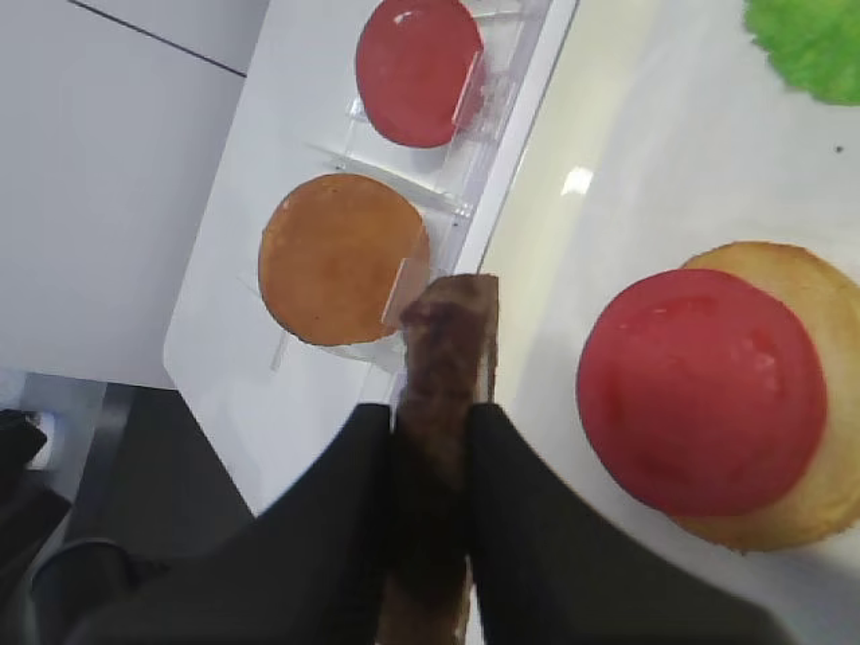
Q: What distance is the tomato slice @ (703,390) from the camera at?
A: 21.1 centimeters
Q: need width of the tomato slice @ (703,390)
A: 8.0 centimeters
